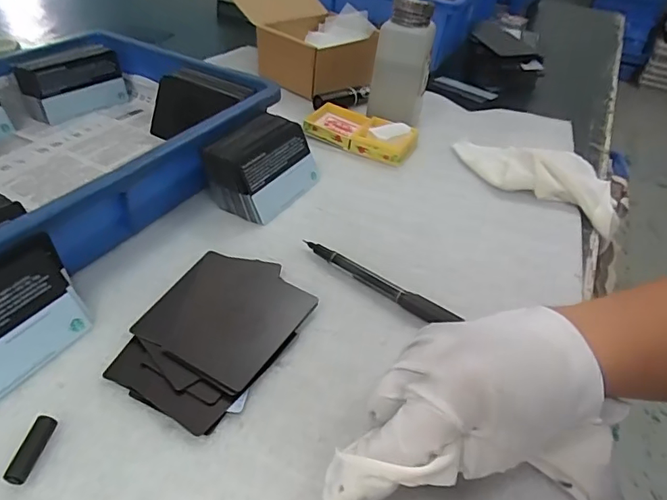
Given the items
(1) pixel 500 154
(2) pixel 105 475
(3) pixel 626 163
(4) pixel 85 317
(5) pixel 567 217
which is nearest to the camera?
(2) pixel 105 475

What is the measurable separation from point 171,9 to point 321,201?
2.968 ft

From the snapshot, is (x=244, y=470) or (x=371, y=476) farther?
(x=244, y=470)

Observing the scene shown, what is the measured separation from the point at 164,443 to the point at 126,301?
0.105 m

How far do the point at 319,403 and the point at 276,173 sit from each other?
0.656 ft

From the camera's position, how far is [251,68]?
0.650 meters

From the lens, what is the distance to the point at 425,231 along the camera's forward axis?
1.299 ft

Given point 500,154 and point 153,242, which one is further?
point 500,154

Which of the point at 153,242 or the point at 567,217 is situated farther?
the point at 567,217

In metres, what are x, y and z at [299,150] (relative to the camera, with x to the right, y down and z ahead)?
(-0.029, -0.086, 0.422)

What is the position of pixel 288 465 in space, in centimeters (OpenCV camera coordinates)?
(-2.2, 10.8, 24.5)

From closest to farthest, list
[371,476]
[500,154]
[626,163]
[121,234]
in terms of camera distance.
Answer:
[371,476], [121,234], [500,154], [626,163]

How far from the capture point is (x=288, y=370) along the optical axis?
288 millimetres

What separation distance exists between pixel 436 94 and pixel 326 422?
1.556 feet

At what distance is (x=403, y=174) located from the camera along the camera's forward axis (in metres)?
0.461

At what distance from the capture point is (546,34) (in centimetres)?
99.0

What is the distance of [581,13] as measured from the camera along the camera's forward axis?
3.462 feet

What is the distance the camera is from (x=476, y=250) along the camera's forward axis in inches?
15.32

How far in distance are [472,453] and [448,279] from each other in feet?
0.523

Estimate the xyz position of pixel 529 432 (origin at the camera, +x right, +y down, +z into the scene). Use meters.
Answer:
(0.086, 0.080, 0.215)

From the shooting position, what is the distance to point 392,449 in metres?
0.207

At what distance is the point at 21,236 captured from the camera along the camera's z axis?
0.275 metres

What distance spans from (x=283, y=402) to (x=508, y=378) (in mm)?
122
